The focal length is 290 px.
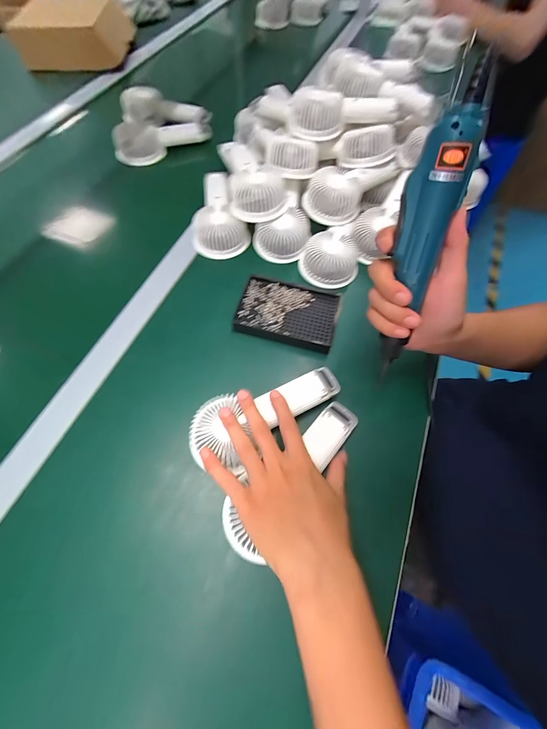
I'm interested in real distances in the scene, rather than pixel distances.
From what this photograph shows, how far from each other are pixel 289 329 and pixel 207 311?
0.557 feet

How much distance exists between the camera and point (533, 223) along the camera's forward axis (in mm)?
1448

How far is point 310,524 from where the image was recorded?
23.5 centimetres

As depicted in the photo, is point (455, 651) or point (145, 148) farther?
point (145, 148)

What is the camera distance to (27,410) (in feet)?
2.83

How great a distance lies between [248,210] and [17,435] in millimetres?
940

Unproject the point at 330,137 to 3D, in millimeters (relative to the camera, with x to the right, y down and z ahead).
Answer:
(89, -356, 451)

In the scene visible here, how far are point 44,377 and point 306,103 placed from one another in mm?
959

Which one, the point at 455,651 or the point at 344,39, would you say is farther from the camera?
the point at 344,39

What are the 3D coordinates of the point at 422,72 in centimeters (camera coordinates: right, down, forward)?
(36.8, -72.0, 71.0)

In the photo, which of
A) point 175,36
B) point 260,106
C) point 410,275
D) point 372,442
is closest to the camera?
point 410,275

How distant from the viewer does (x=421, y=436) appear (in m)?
0.35

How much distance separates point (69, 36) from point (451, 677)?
132.0 cm

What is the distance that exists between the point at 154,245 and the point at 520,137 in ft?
4.62

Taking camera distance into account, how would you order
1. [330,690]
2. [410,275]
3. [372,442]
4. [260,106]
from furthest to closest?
1. [260,106]
2. [372,442]
3. [410,275]
4. [330,690]

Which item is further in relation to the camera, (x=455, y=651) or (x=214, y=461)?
(x=455, y=651)

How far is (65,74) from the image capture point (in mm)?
709

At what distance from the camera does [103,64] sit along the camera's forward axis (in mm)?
668

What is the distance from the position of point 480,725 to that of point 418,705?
163 mm

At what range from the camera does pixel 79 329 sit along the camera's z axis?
2.821 ft

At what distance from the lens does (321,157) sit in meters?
0.48

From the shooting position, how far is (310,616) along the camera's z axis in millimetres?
194

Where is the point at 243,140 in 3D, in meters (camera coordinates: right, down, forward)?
(-0.059, -0.444, 0.571)
